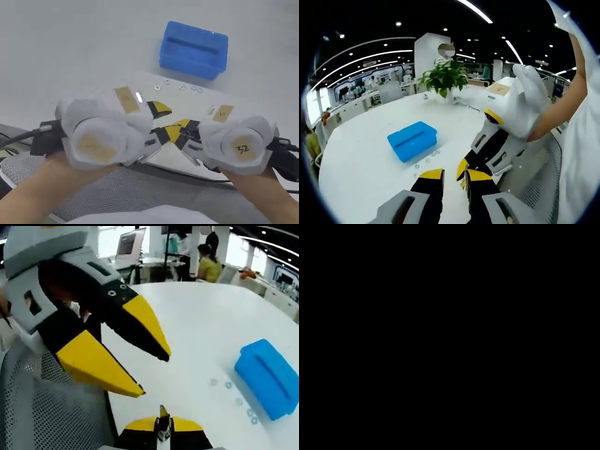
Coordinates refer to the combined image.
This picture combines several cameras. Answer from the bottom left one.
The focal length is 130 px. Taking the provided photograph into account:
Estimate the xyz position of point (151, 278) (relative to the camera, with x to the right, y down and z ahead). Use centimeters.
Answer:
(1.3, -125.1, 251.4)

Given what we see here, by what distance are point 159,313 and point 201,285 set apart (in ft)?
1.62

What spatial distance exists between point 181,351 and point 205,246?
5.785 feet

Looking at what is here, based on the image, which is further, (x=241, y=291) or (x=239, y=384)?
(x=241, y=291)

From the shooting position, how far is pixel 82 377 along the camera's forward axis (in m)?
0.05

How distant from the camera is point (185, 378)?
221 mm

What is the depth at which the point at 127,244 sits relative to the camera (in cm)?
70.7

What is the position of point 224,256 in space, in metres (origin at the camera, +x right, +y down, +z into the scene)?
(2.251, -2.720, 3.062)

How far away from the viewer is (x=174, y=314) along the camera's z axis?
40.4cm

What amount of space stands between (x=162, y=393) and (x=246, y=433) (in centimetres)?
16.5

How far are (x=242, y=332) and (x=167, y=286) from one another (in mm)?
450

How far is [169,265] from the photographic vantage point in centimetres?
183.4

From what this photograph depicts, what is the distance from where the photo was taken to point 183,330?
33.7cm

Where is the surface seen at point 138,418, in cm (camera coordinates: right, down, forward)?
(-1.9, 12.0, 16.7)

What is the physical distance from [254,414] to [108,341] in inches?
13.92

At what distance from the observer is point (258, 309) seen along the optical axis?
506 millimetres

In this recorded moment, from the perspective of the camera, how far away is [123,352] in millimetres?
279

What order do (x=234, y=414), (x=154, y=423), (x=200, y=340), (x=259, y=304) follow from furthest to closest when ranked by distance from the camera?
(x=259, y=304) → (x=200, y=340) → (x=234, y=414) → (x=154, y=423)

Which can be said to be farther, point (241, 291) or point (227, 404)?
point (241, 291)

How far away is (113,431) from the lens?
0.16m

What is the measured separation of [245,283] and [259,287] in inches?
21.64

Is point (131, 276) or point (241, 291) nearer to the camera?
point (241, 291)

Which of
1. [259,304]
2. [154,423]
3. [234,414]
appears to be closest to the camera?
[154,423]
